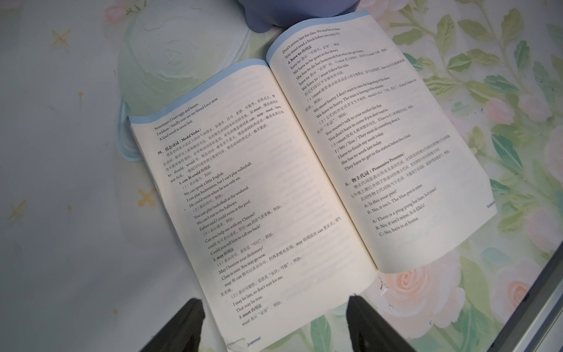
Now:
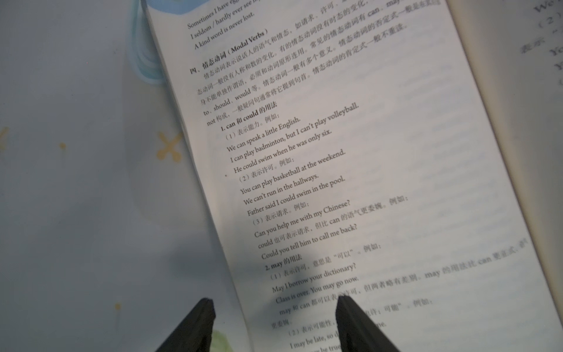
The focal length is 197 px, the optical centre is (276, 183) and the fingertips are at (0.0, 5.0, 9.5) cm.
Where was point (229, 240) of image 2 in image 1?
[190, 247]
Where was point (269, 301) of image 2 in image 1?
[218, 280]
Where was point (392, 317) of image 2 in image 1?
[285, 271]
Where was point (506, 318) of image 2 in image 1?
[336, 258]
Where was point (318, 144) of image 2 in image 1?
[234, 184]
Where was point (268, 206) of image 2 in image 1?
[211, 223]
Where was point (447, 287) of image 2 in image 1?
[307, 248]
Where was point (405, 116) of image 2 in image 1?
[274, 165]
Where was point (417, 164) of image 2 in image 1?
[283, 188]
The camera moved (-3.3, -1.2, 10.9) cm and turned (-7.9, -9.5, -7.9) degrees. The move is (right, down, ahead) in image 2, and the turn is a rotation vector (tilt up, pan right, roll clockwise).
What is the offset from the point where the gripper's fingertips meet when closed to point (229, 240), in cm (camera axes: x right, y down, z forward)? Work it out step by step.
Same point in image 1: (190, 247)
Lens distortion: small, but non-square pixels can throw off triangulation
Estimated depth ≈ 13.0 cm
Right of the camera ≈ -3.1 cm
Down from the camera ≈ 3.5 cm
Offset = (right, down, depth) − fingertips = (-3.1, 3.5, 13.0) − (0.0, 5.0, 9.5) = (-3.1, -1.5, 3.5) cm
Between the fingers? no
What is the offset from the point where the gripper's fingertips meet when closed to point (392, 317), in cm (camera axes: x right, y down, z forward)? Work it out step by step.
Same point in image 1: (285, 271)
Lens distortion: small
With the camera's turn undone = (285, 271) rotated by (7.9, 9.5, 7.9) degrees = (307, 244)
Disparity in x = 307 − 392 = -85 px
Pixels from centre = 307 − 276 = 31 px
Depth = (focal length × move right − pixels from centre × move ahead) / disparity = (197 × (-3.3) − 31 × 10.9) / (-85) = (-650.1 − 337.9) / (-85) = -988 / (-85) = 11.6 cm
Right of the camera ≈ 6.8 cm
Down from the camera ≈ 7.3 cm
Offset = (right, down, depth) − fingertips = (6.8, 7.3, 11.6) − (0.0, 5.0, 9.5) = (6.8, 2.3, 2.1) cm
Between the fingers? no
